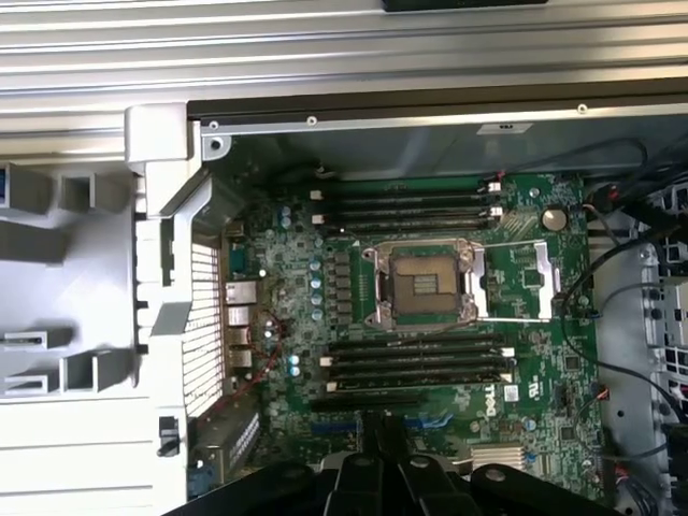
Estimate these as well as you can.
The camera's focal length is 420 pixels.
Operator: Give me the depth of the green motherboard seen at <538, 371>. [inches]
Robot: ~14.1 in
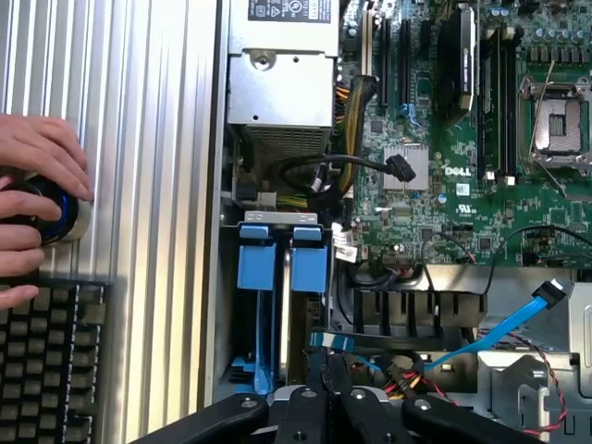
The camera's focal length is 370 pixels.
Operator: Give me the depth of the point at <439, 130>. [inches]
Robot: ~14.5 in
